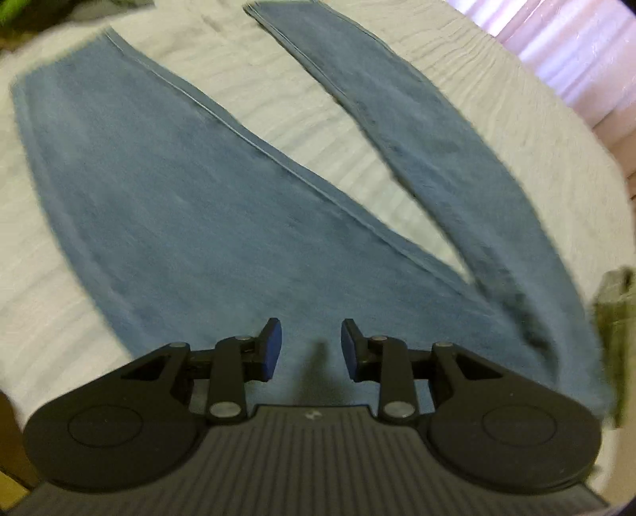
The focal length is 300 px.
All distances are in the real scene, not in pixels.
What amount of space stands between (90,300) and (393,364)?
18.9cm

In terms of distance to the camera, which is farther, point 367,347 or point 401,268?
point 401,268

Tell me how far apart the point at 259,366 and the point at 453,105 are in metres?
0.453

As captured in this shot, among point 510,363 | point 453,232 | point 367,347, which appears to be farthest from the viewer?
point 453,232

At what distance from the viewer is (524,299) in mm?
246

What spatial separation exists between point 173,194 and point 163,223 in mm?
24

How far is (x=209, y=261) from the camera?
0.193m

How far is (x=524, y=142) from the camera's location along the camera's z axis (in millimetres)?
424

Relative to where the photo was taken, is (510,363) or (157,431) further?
(510,363)

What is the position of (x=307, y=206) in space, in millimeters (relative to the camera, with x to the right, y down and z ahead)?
(-8, -39, 227)

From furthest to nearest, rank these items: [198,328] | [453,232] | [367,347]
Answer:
1. [453,232]
2. [198,328]
3. [367,347]

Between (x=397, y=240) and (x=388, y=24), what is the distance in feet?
1.619

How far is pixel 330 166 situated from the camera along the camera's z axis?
0.262 meters

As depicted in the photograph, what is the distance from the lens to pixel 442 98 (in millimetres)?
377

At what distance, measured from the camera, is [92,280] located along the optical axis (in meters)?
0.161

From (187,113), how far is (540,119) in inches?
28.71

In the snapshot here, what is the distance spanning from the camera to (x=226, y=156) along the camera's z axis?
0.735 ft

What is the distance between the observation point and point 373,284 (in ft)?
0.720

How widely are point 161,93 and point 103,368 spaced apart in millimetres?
247

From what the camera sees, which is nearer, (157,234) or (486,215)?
(157,234)

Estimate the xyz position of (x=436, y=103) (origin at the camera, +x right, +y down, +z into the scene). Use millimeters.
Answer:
(171, -221, 365)

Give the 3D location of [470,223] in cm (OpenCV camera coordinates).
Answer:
(16.2, -3.6, 28.6)

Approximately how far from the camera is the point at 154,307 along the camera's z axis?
0.563ft
